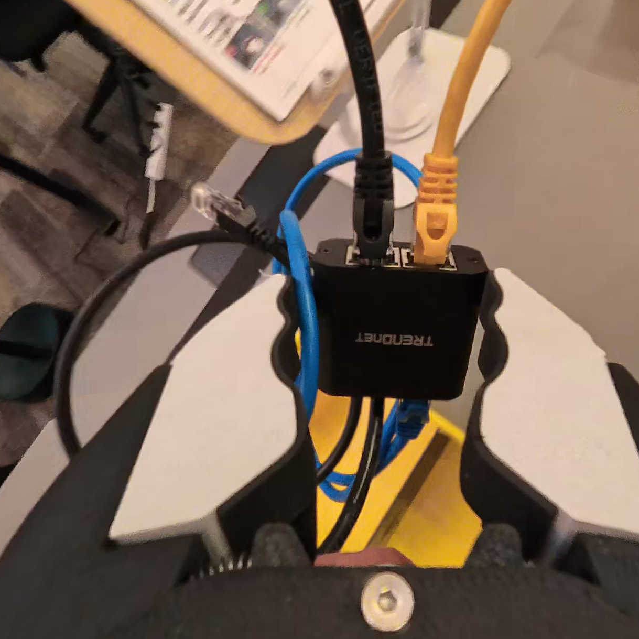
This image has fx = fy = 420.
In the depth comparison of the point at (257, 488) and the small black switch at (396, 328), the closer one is the point at (257, 488).
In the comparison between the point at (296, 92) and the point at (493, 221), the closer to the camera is the point at (296, 92).
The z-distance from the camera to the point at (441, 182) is 109 mm.
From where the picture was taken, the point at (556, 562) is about 59 mm away.
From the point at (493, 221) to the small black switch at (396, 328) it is 349 mm.
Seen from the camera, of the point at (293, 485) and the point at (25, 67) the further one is the point at (25, 67).
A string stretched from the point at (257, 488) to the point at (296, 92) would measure 352 mm.
